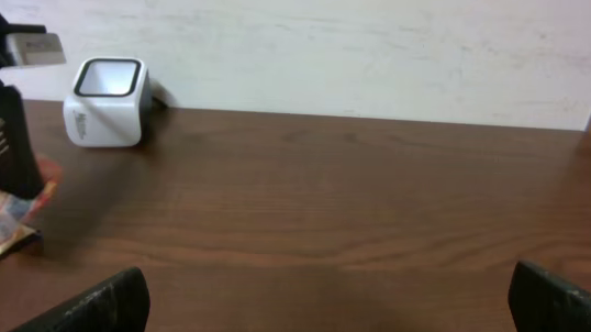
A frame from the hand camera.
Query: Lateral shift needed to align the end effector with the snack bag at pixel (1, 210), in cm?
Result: 25.2 cm to the left.
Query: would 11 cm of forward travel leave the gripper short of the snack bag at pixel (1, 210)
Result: Yes.
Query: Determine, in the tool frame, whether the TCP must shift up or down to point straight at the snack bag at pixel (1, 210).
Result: Down.
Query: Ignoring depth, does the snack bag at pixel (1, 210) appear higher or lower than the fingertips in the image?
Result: Higher.
